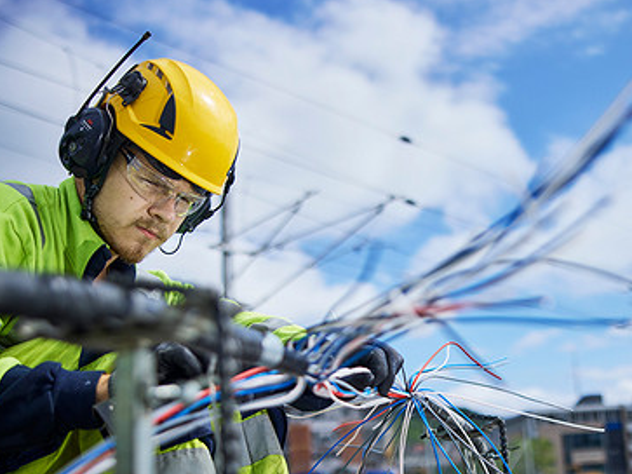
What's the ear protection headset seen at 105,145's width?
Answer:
I'd put it at 0.24 m.
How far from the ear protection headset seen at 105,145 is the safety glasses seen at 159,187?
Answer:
Straight line: 0.10 m.
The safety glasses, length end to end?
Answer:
Approximately 0.15 m.
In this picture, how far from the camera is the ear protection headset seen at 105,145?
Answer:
1.65 m, roughly.
